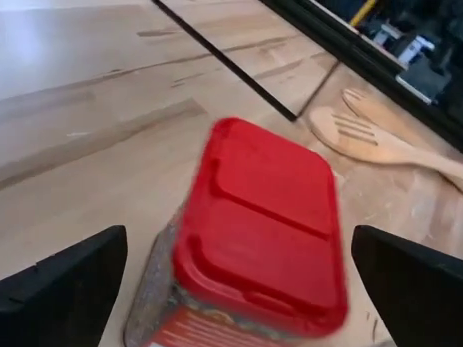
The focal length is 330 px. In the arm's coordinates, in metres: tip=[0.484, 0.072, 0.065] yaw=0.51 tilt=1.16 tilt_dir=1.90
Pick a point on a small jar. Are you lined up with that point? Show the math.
Small jar: at (242, 289)
Spot straight below the gripper: (232, 240)
Error right in the picture ≈ -0.007 m (measured parallel to the ground, though from here the point appears right of the landing spot)
Error up in the picture ≈ -0.027 m
Picture right, in the arm's axes = (cos(yaw), sin(yaw)) = (cos(0.51), sin(0.51)) = (0.873, 0.488)
Picture up, in the arm's axes = (-sin(yaw), cos(yaw)) = (-0.488, 0.873)
Move = error right · picture right + error up · picture up = -0.007 · (0.873, 0.488) + (-0.027) · (-0.488, 0.873) = (0.007, -0.027) m
New position = tip + move = (0.484, 0.072) + (0.007, -0.027) = (0.491, 0.045) m
Distance to move = √(0.007² + (-0.027)²) = 0.028 m
Lined up (within 0.02 m)? 0.028 ≥ 0.02, so no
